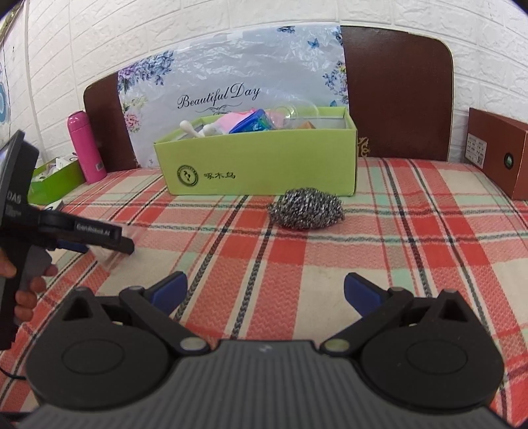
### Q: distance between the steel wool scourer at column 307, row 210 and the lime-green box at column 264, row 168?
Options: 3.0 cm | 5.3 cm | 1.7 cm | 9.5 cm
9.5 cm

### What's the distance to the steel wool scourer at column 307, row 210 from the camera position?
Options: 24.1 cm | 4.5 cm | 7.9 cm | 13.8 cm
24.1 cm

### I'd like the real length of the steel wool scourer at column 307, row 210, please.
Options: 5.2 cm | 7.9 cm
7.9 cm

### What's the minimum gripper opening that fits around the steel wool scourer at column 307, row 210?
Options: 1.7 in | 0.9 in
1.7 in

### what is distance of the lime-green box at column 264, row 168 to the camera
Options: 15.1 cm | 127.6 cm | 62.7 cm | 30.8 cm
30.8 cm

